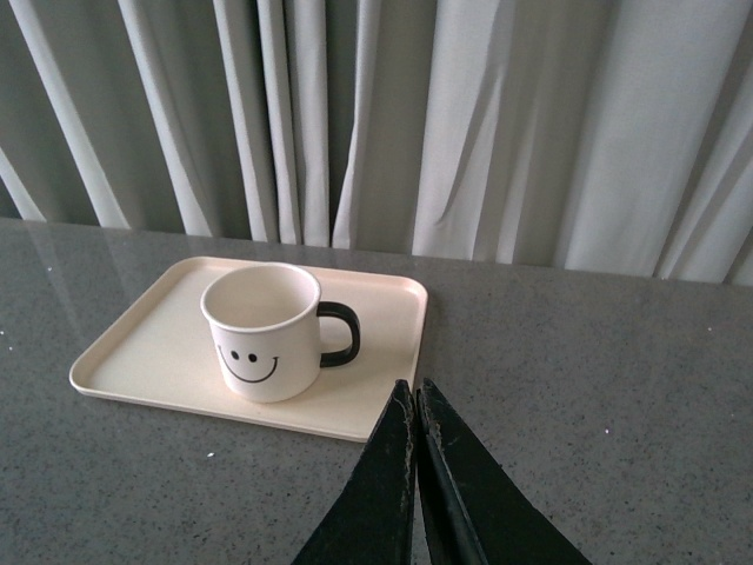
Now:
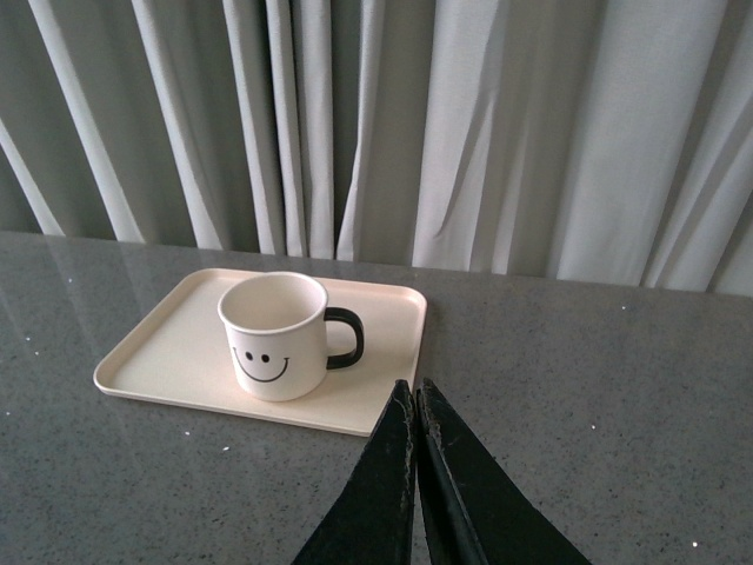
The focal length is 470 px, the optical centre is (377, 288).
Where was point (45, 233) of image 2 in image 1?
[24, 218]
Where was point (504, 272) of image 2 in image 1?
[509, 261]
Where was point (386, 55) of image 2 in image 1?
[385, 26]
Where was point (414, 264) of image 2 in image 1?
[414, 252]
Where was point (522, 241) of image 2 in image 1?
[529, 229]
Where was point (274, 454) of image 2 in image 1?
[263, 462]
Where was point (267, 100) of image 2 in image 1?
[257, 76]
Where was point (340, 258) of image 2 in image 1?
[336, 245]
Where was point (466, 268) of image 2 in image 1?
[469, 257]
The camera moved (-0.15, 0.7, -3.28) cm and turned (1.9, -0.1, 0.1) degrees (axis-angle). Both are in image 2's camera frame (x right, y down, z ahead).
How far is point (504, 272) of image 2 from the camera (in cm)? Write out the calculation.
Match in image 1: (509, 261)
Lens distortion: small
With the camera's turn undone = (509, 261) rotated by (-1.9, 0.1, -0.1) degrees = (510, 276)
Shift in x = 510 - 504 = 6 px, too small to triangulate
Depth ≈ 61.1 cm
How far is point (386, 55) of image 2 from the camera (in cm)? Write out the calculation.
Match in image 1: (385, 26)
Lens distortion: small
With the camera's turn undone = (385, 26) rotated by (-1.9, 0.1, -0.1) degrees = (385, 46)
Shift in y = 46 - 55 = -9 px, too small to triangulate
Depth ≈ 50.0 cm
